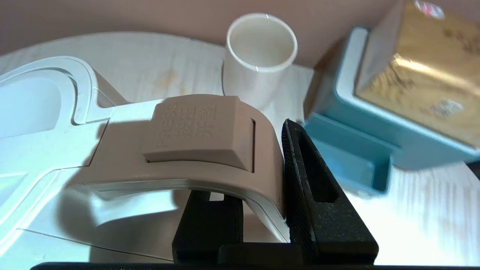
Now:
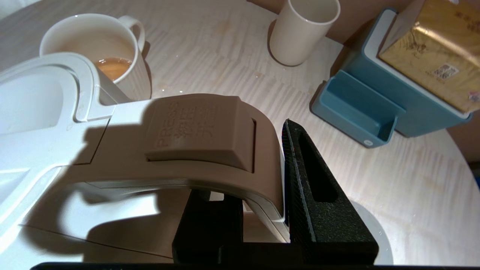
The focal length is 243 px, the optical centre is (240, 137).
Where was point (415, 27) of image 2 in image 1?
[395, 61]
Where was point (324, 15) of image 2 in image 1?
[279, 54]
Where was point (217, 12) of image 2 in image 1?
[157, 61]
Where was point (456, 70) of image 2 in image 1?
[459, 105]
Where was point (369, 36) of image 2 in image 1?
[339, 68]
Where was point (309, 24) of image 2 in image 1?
[261, 72]
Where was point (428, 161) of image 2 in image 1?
[439, 195]
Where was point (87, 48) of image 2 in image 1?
out of view
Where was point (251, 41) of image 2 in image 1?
[202, 89]
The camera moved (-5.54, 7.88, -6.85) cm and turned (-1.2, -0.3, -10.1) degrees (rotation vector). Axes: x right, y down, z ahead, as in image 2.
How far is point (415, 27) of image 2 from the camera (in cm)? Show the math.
In image 1: (395, 61)
Lens distortion: small
Corrected for the turn = (395, 61) rotated by (1.2, 0.3, 10.1) degrees = (409, 84)
Parallax in y = 84 - 27 = 57 px
Pixels from centre = 84 - 137 = -53 px
Depth = (focal length * move down - pixels from centre * move ahead) / parallax = (243 * 7.88 - (-53) * (-6.85)) / 57 = (1914.84 - 363.05) / 57 = 1551.79 / 57 = 27.2 cm
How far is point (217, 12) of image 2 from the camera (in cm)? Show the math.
In image 1: (157, 61)
Lens distortion: small
Corrected for the turn = (157, 61) rotated by (1.2, 0.3, 10.1) degrees = (173, 42)
Parallax in x = 173 - 217 = -44 px
Pixels from centre = 173 - 240 = -67 px
Depth = (focal length * move right - pixels from centre * move ahead) / parallax = (243 * (-5.54) - (-67) * (-6.85)) / (-44) = (-1346.22 - 458.95) / (-44) = -1805.17 / (-44) = 41.0 cm
